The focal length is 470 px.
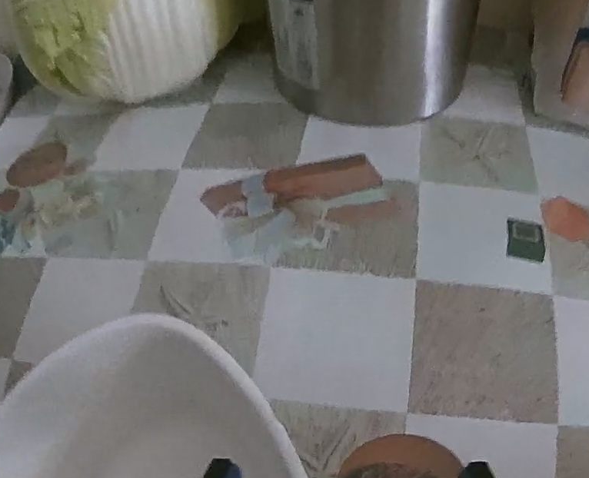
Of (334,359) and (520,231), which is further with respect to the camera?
(520,231)

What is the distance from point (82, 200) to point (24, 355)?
0.098 m

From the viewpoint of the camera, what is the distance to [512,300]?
0.200 metres

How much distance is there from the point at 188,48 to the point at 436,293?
0.660ft

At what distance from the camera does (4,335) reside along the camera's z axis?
0.731ft

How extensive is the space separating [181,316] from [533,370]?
0.531 ft

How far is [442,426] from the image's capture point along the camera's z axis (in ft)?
0.567

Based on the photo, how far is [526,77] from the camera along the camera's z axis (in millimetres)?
296

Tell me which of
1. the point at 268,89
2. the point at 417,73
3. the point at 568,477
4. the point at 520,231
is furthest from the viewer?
the point at 268,89

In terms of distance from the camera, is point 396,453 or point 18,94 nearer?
point 396,453

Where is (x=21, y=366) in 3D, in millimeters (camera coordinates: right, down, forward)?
(-144, 58, 211)

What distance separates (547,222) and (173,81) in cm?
23.6

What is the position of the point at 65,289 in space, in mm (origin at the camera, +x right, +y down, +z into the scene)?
(-124, 21, 233)

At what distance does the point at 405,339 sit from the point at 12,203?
10.31 inches

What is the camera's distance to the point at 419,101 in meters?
0.266

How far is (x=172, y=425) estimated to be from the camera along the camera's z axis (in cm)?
18.3

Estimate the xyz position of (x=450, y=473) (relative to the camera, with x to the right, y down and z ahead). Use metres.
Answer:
(0.062, 0.091, 0.162)

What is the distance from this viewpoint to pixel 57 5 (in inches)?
8.35

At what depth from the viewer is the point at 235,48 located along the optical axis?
0.340 m

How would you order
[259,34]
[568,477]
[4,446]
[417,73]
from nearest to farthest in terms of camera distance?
[4,446], [568,477], [417,73], [259,34]

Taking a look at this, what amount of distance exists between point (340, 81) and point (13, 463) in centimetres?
24.2

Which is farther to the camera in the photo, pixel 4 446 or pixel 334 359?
pixel 334 359

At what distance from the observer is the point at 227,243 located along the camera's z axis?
0.235 meters
